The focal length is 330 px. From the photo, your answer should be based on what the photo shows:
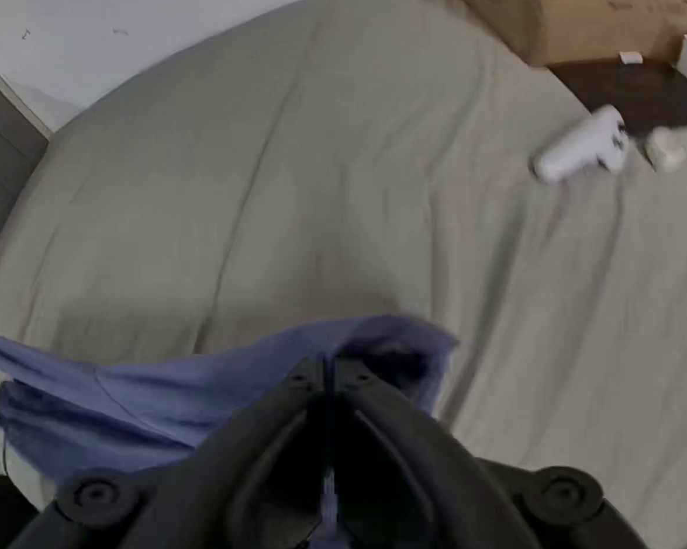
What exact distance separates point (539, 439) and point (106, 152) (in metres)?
0.898

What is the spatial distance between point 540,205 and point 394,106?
232 mm

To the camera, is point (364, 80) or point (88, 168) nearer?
point (364, 80)

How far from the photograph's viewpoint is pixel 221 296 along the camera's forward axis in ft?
1.124

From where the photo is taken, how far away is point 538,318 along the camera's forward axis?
0.251 meters

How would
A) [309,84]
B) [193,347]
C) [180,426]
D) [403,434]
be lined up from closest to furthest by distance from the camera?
[403,434], [180,426], [193,347], [309,84]

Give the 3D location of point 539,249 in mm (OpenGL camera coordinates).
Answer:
(181, 18, -273)

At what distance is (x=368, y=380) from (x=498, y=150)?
0.331 metres

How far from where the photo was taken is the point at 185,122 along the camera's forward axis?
535 mm

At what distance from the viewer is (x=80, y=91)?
83.4cm

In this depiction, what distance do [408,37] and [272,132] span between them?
30.5cm

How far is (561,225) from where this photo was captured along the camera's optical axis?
0.275 meters

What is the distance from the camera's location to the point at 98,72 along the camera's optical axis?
0.788 m

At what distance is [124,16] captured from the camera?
0.647 m

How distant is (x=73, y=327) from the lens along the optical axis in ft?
1.276

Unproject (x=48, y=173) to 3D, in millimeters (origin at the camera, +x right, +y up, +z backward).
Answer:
(-906, 272, -714)

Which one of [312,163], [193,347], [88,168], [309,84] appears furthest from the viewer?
[88,168]

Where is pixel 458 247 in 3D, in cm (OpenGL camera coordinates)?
(10.7, 2.3, -29.7)

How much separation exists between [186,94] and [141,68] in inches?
19.59

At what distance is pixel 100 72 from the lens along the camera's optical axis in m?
0.792

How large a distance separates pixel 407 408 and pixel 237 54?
2.664 feet

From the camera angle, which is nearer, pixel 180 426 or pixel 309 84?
pixel 180 426

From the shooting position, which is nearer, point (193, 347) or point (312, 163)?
point (193, 347)
